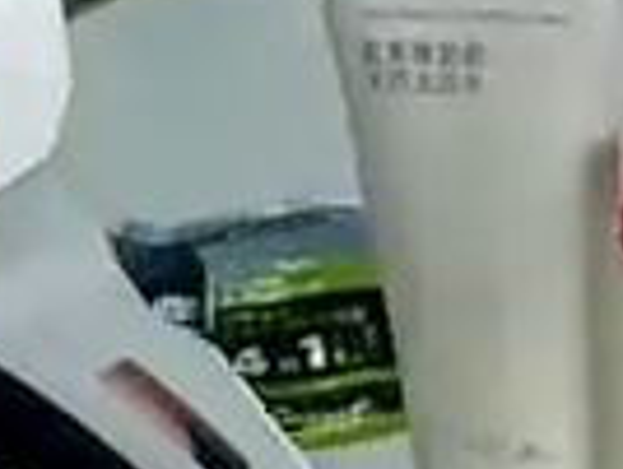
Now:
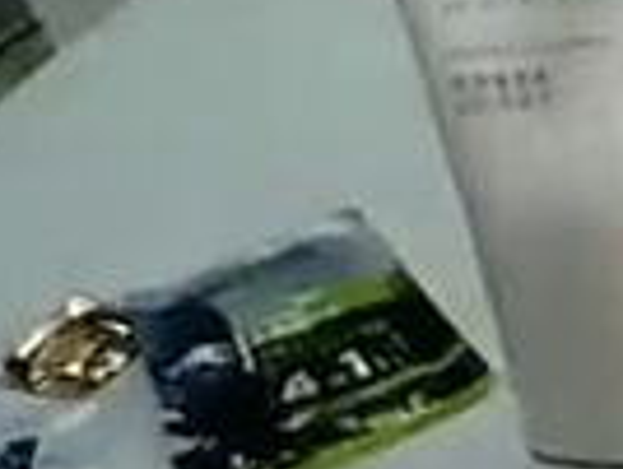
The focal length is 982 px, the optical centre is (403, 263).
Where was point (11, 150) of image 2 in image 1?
[91, 56]
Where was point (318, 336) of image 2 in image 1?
[289, 311]
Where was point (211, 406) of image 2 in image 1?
hidden
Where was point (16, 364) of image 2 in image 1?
hidden
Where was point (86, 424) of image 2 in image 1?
hidden
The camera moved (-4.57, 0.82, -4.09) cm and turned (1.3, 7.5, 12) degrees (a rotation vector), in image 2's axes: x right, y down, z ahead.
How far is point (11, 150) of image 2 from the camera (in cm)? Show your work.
In image 1: (91, 56)
Lens distortion: too large to triangulate
Depth by eye ≈ 67.3 cm
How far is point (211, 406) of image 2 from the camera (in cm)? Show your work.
In image 1: hidden, so can't triangulate
Depth by eye ≈ 36.8 cm
